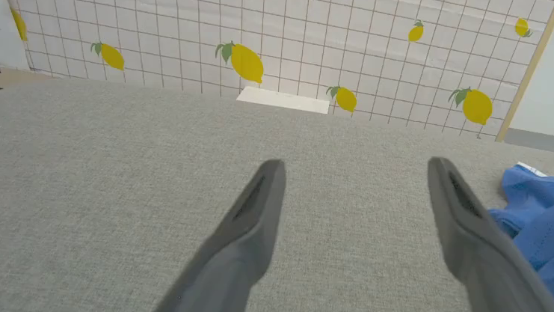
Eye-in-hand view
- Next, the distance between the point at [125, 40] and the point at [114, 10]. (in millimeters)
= 72
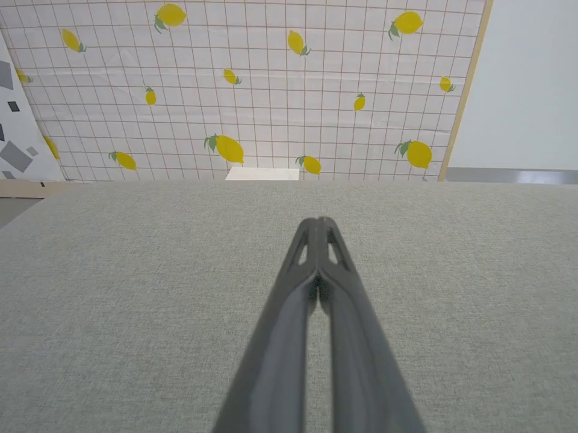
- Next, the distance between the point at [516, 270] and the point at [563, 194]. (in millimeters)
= 233
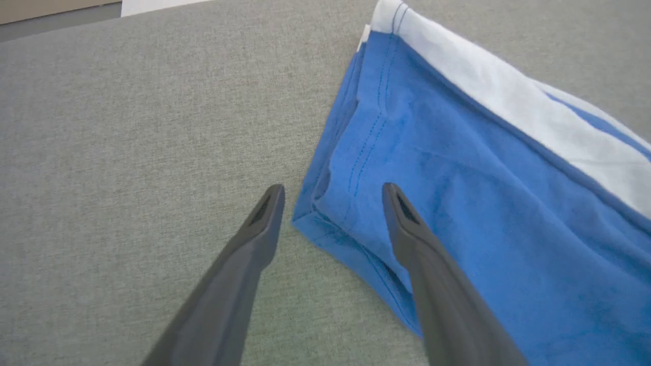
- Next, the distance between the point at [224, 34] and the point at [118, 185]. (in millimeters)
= 122
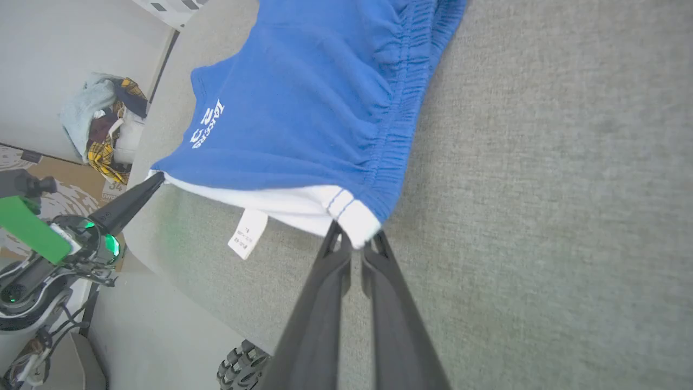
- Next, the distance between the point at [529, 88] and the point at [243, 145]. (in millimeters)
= 190
